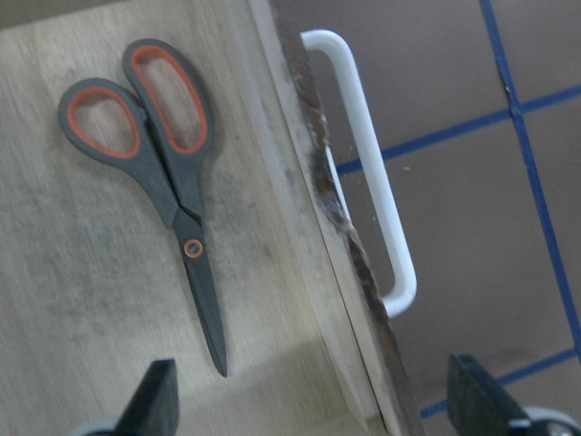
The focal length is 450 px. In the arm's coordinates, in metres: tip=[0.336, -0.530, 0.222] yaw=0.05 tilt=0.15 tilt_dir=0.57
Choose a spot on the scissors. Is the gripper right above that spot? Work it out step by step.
Scissors: pixel (164, 163)
Where the gripper would land: (273, 296)
Offset right in the image ≈ -0.062 m
Offset up in the image ≈ 0.081 m
Image right, in the arm's axes = (cos(yaw), sin(yaw)) = (cos(0.05), sin(0.05)) = (0.999, 0.050)
Image up, in the arm's axes = (-sin(yaw), cos(yaw)) = (-0.050, 0.999)
Move = offset right * image right + offset up * image up = -0.062 * (0.999, 0.050) + 0.081 * (-0.050, 0.999) = (-0.066, 0.078) m
Goal = tip + move = (0.336, -0.530) + (-0.066, 0.078) = (0.270, -0.452) m
Distance to move = sqrt((-0.066)^2 + 0.078^2) = 0.102 m
Lined up (within 0.02 m)? 0.102 >= 0.02, so no
